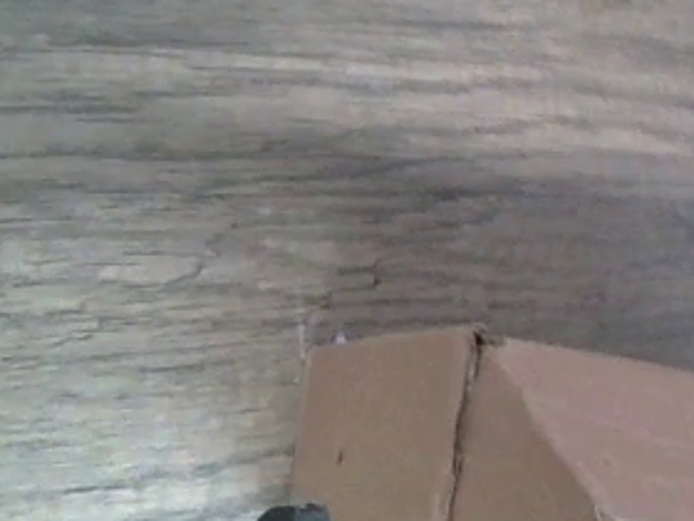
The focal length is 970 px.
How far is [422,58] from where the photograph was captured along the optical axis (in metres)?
0.27

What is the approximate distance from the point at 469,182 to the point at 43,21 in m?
0.11

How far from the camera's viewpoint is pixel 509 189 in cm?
27.4

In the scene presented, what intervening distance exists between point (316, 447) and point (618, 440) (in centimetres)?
10.1

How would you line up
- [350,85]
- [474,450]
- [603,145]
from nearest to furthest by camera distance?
[474,450] < [350,85] < [603,145]

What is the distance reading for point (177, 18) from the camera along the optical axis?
249 millimetres

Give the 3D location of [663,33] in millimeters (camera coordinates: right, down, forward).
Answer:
(101, -73, 297)

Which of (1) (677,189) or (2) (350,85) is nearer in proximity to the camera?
(2) (350,85)

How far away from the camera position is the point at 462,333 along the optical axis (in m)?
0.17

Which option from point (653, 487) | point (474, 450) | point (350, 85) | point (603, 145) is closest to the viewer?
point (653, 487)

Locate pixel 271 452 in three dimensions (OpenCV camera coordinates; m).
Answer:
(-0.017, 0.046, 0.246)

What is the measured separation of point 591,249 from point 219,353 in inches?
4.36

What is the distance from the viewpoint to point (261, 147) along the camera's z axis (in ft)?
0.83

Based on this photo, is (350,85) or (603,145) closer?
(350,85)

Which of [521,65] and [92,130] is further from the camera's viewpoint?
[521,65]

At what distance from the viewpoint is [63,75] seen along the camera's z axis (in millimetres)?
239

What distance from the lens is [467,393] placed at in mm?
167

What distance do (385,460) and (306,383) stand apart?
0.199ft

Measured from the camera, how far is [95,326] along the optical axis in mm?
237

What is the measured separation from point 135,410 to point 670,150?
17.3 cm

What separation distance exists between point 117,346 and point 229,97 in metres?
0.07

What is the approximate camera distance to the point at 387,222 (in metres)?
0.26

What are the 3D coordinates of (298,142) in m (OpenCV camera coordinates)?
(-0.012, -0.030, 0.256)
